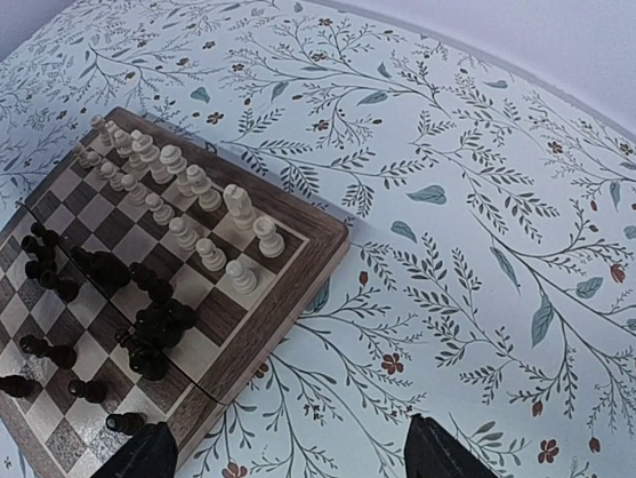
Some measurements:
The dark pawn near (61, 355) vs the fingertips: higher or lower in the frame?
higher

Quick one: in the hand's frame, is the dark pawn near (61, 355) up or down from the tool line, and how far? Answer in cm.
down by 8.5

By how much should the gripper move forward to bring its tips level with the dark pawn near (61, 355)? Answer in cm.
11.9

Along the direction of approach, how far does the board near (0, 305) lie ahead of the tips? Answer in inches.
6.8

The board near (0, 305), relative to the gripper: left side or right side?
left

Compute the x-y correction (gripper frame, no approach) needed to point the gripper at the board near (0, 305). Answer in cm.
left by 25.5, down by 8.5

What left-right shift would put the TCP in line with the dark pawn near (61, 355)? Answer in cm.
left by 15.7

